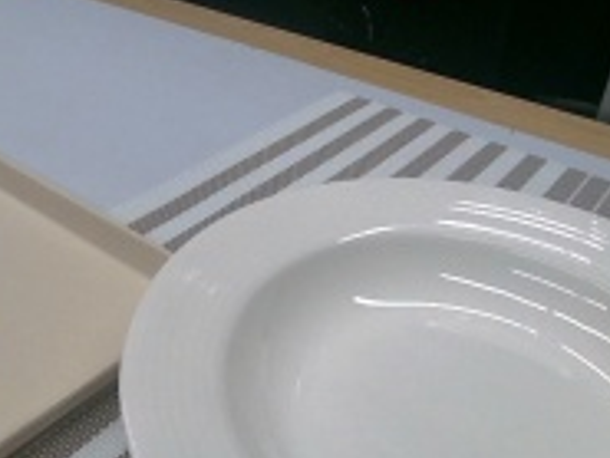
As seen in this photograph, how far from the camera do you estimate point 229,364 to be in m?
0.218

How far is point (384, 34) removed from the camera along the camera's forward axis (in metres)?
2.058

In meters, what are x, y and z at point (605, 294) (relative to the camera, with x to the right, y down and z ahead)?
(0.104, 0.023, 0.263)

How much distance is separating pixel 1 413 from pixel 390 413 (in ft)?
0.407

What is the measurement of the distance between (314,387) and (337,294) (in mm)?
41

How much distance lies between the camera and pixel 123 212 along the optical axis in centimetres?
33.2

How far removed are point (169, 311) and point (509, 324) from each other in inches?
4.89

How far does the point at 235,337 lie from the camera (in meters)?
0.229

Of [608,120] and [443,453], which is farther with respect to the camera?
[608,120]

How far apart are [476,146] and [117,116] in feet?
0.689

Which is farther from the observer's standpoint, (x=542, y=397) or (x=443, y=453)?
(x=542, y=397)

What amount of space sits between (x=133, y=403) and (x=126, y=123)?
0.252 meters

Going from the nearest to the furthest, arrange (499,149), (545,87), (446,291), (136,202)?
(446,291) < (136,202) < (499,149) < (545,87)

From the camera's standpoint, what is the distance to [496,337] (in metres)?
0.265

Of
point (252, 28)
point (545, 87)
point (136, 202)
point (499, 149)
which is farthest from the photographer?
point (545, 87)

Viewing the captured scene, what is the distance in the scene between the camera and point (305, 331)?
253mm

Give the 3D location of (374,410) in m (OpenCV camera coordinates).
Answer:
(0.021, 0.058, 0.234)

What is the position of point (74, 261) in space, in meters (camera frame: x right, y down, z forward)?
(-0.097, 0.014, 0.293)

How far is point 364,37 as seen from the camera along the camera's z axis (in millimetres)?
1996

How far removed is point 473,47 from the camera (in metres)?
1.904

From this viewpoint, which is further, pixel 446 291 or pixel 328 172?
pixel 328 172

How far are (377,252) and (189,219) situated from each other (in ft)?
0.321

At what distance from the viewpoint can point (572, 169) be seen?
15.91 inches
